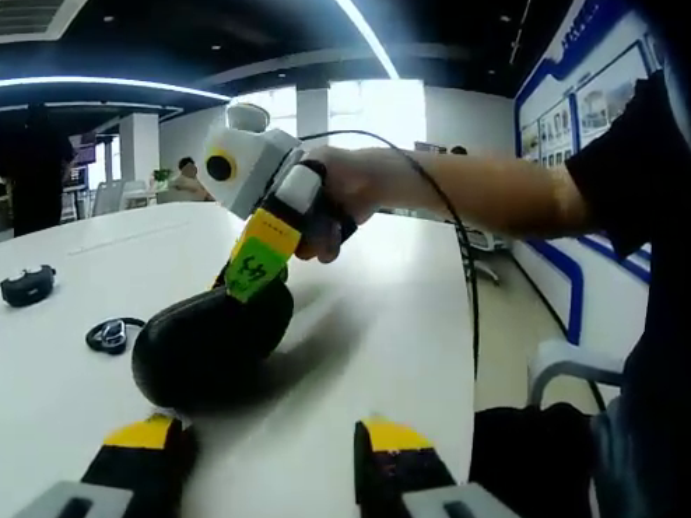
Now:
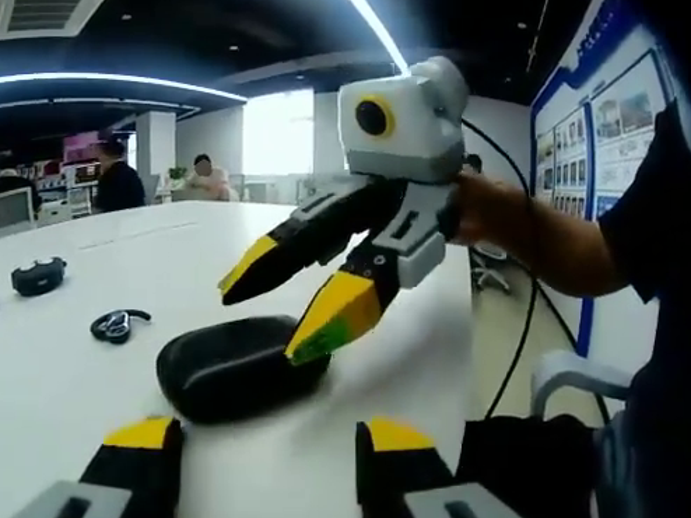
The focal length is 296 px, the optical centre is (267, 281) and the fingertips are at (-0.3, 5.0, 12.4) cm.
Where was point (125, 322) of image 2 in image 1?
[121, 332]
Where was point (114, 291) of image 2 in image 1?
[105, 298]
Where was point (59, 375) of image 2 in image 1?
[55, 391]
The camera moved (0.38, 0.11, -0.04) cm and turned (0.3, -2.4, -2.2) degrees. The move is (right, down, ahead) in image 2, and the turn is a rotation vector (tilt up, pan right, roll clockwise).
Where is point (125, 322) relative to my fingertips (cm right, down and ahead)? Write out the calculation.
In image 1: (121, 332)
Lens distortion: too large to triangulate
Depth by eye: about 19.7 cm
Right of the camera: about -10.4 cm
Down from the camera: about 3.0 cm
Offset = (right, down, depth) - fingertips = (-10.4, 3.0, 19.7) - (-0.3, 5.0, 12.4) = (-10.1, -2.0, 7.3) cm
Between the fingers? no
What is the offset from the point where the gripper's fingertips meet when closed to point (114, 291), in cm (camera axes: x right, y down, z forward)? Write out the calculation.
In image 1: (105, 298)
Lens distortion: too large to triangulate
Depth by eye: about 27.5 cm
Right of the camera: about -15.7 cm
Down from the camera: about 1.0 cm
Offset = (right, down, depth) - fingertips = (-15.7, 1.0, 27.5) - (-0.3, 5.0, 12.4) = (-15.4, -4.0, 15.1) cm
Between the fingers? no
